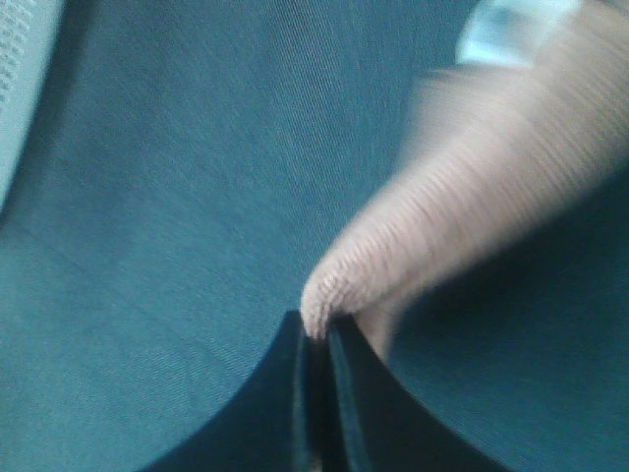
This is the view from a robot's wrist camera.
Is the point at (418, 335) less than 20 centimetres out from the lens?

No

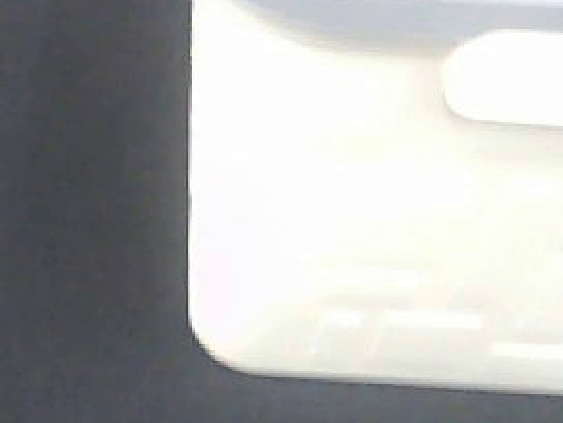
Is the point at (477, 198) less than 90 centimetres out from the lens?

Yes

